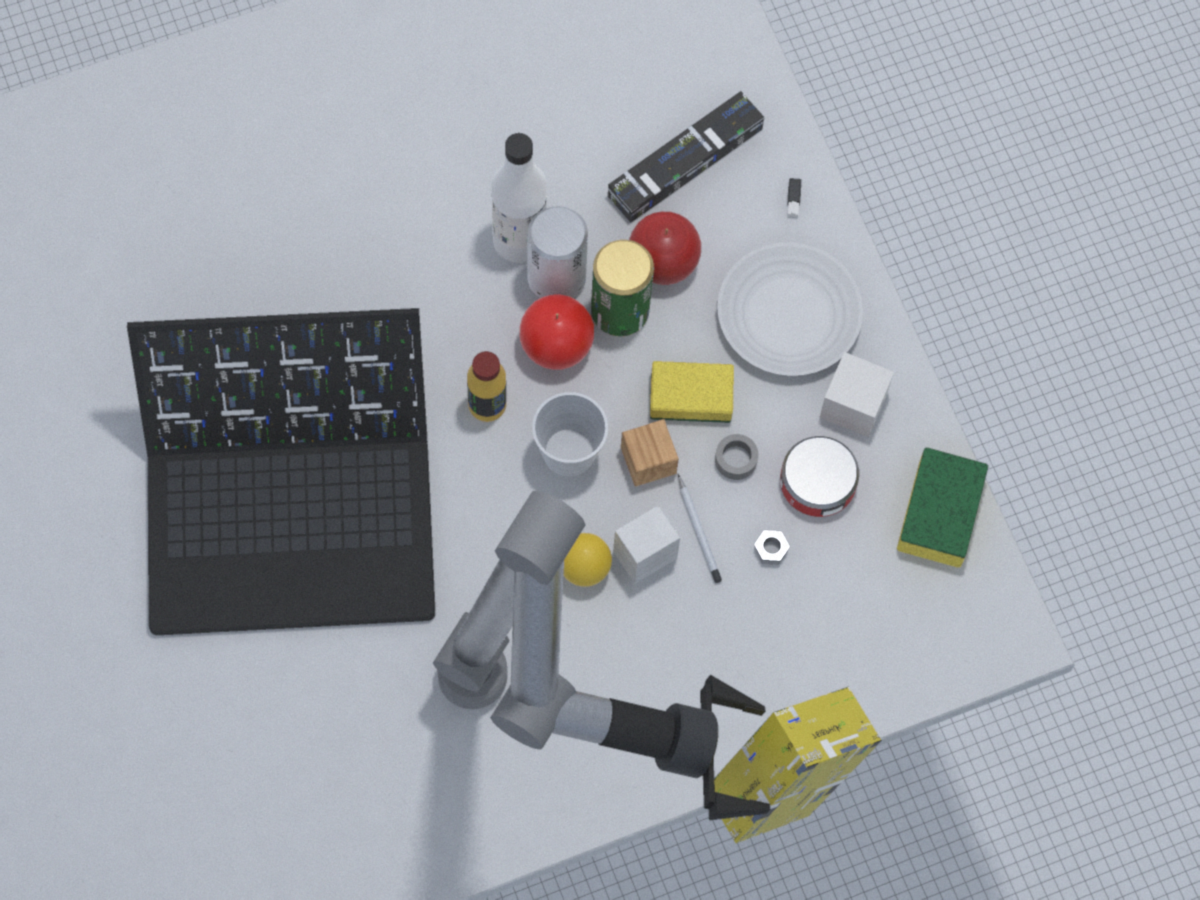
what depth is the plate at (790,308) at I'd estimate 319 cm.
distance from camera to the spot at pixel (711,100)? Around 329 cm.
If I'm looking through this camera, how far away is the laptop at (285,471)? Looks like 310 cm.
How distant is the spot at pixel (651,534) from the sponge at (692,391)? Just about 19 cm.
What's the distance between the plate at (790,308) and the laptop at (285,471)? Just about 59 cm.
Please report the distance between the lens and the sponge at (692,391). Its depth is about 312 cm.
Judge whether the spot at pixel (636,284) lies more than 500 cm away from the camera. no
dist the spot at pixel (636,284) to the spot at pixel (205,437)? roughly 50 cm
